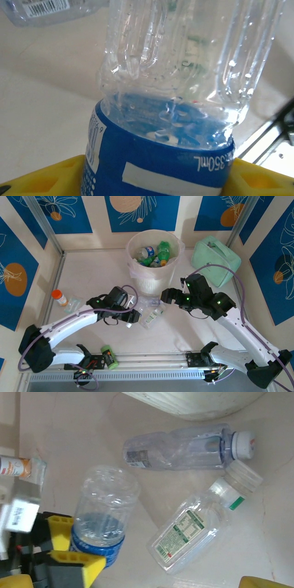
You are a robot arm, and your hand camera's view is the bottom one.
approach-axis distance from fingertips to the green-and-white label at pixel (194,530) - 15.7 centimetres
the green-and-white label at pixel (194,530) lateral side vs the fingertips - right
